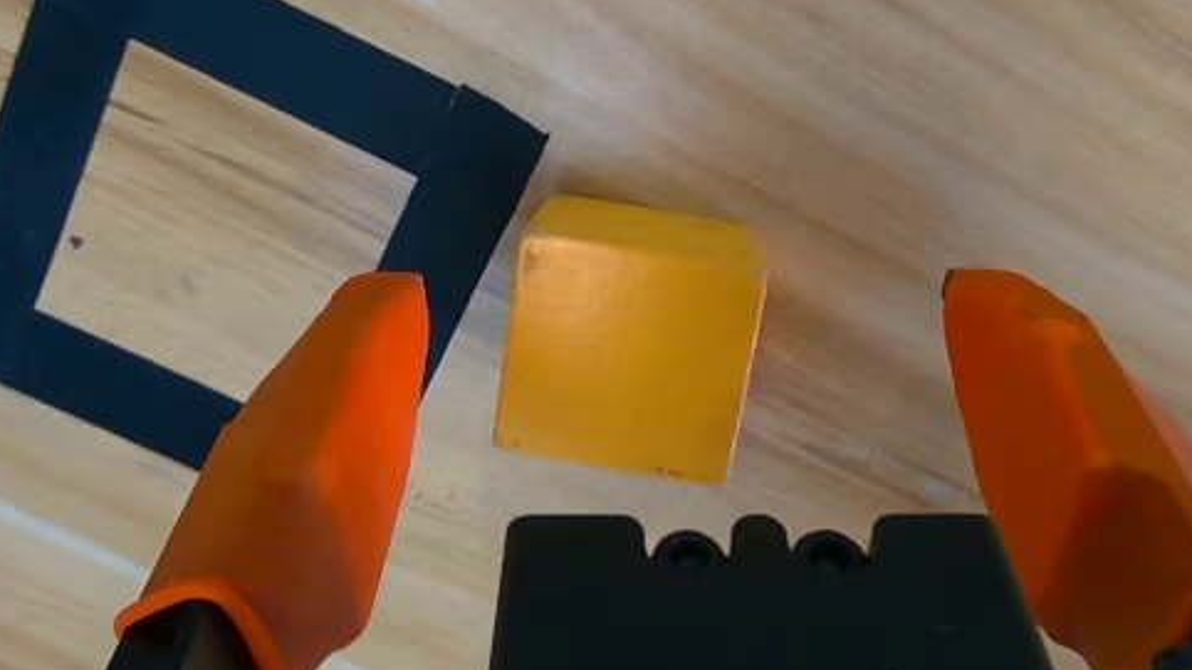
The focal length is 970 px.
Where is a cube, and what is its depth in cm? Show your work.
Location: (626, 339)
Opposite edges: (510, 318), (751, 357)
Apparent span = √((751 − 510)² + (357 − 318)²) = 244 px
Real span ≈ 4.0 cm
Depth = focal length × real span / apparent span = 970 × 4.0 / 244 = 15.9 cm
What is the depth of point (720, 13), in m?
0.183
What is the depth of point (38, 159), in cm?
19.5
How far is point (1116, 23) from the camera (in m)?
0.180
